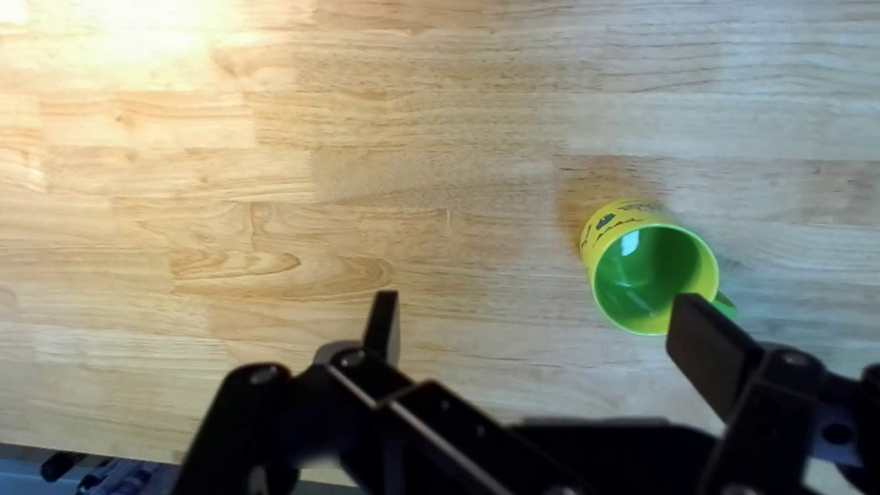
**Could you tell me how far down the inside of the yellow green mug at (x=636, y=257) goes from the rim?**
~0.10 m

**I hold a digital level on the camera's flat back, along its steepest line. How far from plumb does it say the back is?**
~71 deg

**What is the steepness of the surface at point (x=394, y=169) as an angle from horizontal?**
~0 deg

